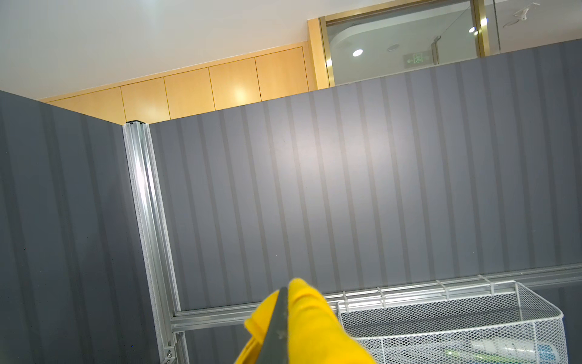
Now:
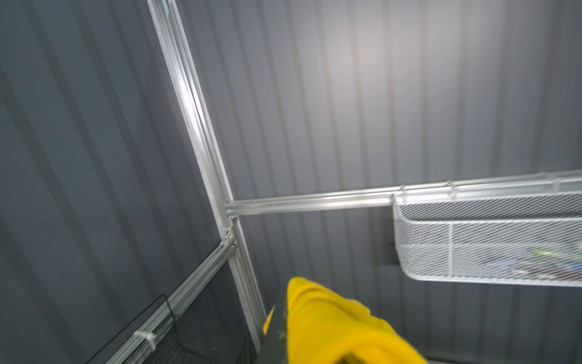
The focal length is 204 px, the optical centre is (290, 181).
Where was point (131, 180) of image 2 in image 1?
[63, 314]
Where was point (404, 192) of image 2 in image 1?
[345, 299]
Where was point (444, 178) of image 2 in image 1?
[375, 284]
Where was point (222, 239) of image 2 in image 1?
[161, 362]
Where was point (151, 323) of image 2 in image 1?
out of view
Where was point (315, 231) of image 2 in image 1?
hidden
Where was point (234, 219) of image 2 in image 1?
[179, 335]
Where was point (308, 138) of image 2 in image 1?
[263, 248]
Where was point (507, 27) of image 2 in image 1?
[397, 181]
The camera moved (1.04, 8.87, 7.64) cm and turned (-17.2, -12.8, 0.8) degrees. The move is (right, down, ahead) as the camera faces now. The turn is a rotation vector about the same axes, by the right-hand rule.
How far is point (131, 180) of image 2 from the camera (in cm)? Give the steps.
In image 1: (63, 314)
Lens distortion: small, but non-square pixels can throw off triangulation
Depth ~ 36.4 cm
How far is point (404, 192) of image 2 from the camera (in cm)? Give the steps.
In image 1: (345, 299)
Lens distortion: small, but non-square pixels can throw off triangulation
Depth ~ 42.0 cm
